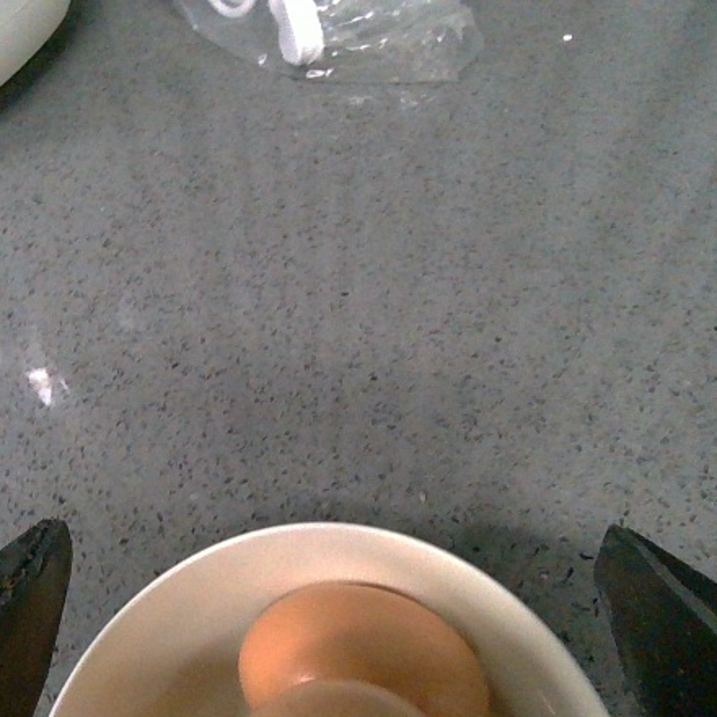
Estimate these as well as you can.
Work out how far left or right the white bowl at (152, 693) is from the claw. I need it in metres.
left: 0.035 m

The white bowl — how far ahead of the fingertips along the approach axis? I need it in metres.
around 0.017 m

